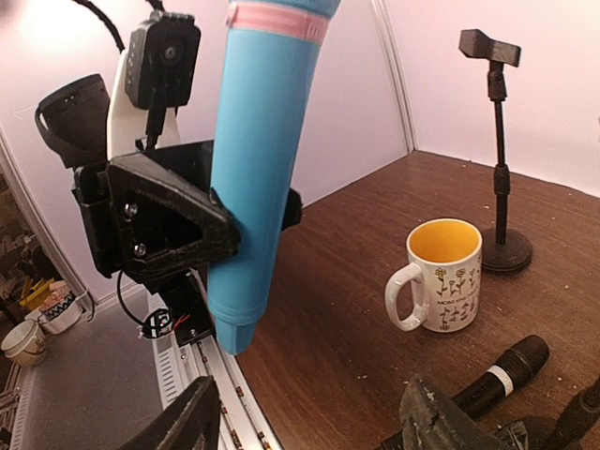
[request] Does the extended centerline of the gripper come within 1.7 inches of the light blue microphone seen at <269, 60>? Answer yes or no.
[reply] no
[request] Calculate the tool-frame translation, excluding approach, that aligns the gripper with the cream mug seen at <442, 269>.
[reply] 13.9 centimeters to the right, then 7.9 centimeters down
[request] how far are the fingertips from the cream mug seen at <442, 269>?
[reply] 25.4 centimeters
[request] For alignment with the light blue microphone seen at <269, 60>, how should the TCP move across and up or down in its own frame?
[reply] 1.3 centimeters to the left, then 9.7 centimeters up
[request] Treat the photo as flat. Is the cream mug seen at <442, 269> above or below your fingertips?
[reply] above
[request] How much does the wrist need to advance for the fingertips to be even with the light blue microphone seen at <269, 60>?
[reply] 4.3 centimeters
